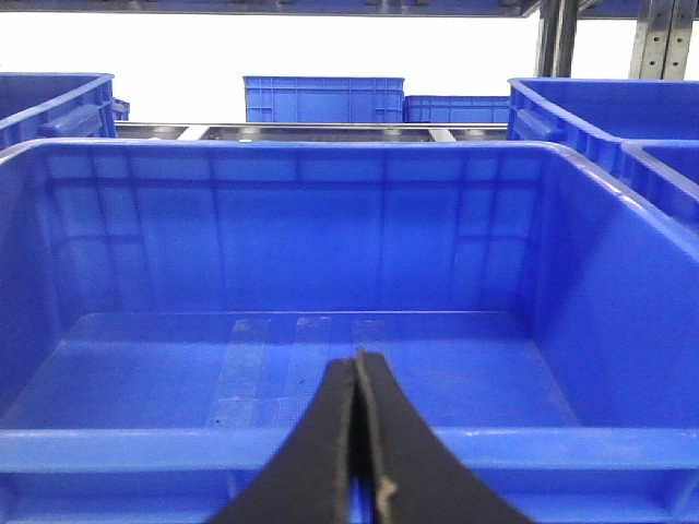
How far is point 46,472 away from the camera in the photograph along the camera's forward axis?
0.154 meters

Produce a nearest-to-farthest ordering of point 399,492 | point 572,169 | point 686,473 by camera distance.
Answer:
point 399,492 < point 686,473 < point 572,169

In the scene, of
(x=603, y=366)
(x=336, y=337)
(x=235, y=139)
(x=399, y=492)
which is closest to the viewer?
(x=399, y=492)

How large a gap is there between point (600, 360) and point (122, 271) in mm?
381

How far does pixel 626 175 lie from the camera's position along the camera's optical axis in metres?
0.429

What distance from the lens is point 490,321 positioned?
485mm

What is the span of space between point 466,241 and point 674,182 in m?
0.159

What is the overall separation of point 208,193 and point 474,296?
250mm

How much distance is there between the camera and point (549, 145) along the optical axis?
16.74 inches

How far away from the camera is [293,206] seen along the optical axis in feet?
1.454

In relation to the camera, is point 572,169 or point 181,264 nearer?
point 572,169

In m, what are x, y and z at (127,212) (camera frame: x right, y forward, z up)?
(-0.180, 0.444, 0.031)

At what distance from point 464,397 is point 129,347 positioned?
0.272m

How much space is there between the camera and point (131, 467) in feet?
0.504

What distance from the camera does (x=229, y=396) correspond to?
39.9cm

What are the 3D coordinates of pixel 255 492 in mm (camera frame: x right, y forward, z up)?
(-11, 68, -31)

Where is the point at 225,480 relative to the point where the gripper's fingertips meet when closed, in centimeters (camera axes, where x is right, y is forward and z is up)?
(-4.0, 5.1, -4.0)

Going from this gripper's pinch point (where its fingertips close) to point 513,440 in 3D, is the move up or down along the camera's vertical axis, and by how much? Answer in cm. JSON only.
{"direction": "down", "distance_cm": 2.4}

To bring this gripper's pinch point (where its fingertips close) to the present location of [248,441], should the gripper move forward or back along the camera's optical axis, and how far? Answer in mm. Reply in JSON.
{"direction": "forward", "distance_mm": 45}

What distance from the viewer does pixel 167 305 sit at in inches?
19.12

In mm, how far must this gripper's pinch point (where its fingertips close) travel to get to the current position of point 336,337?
348

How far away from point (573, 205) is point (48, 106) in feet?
1.653

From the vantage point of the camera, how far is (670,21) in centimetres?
128.8

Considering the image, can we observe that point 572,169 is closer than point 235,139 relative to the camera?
Yes

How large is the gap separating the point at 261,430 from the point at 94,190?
0.339 meters

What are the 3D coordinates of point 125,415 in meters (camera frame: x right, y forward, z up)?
(-0.156, 0.382, -0.117)

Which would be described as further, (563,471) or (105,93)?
(105,93)
